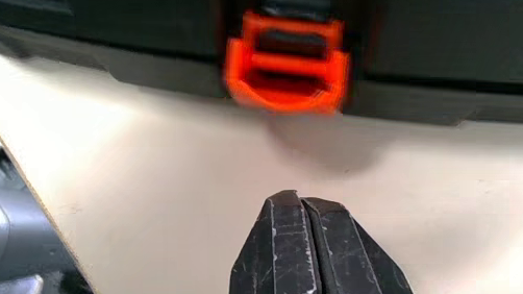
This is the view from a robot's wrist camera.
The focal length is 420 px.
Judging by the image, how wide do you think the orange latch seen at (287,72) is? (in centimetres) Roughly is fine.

3cm

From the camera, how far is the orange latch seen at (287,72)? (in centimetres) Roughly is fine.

11cm

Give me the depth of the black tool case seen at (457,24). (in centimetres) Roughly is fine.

9cm

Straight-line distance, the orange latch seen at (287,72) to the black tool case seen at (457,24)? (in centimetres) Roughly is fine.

4cm

